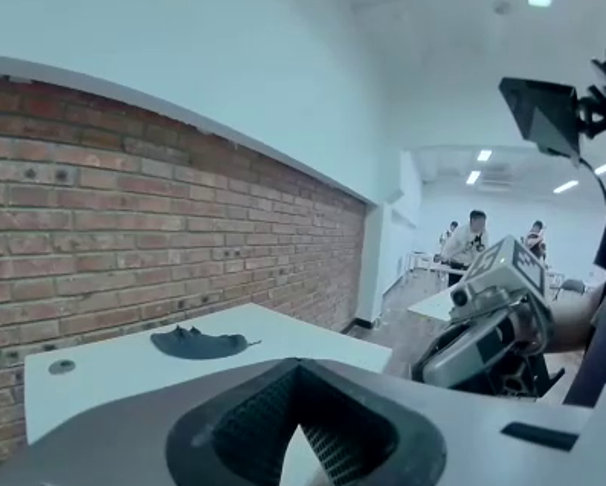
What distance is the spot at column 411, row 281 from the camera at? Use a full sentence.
Judging by eye, the spot at column 411, row 281 is 5.19 metres from the camera.
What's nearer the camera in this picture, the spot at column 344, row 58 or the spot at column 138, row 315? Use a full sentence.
Comparing how far the spot at column 344, row 58 and the spot at column 138, row 315 are from the camera, the nearer is the spot at column 138, row 315.
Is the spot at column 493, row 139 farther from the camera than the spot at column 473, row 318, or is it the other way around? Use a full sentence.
As for the spot at column 493, row 139 and the spot at column 473, row 318, the farther away is the spot at column 493, row 139.
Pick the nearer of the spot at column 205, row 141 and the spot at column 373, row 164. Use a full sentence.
In the comparison between the spot at column 205, row 141 and the spot at column 373, row 164, the closer to the camera is the spot at column 205, row 141.
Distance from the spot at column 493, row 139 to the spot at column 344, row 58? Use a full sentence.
The estimated distance from the spot at column 493, row 139 to the spot at column 344, row 58 is 1.65 metres.
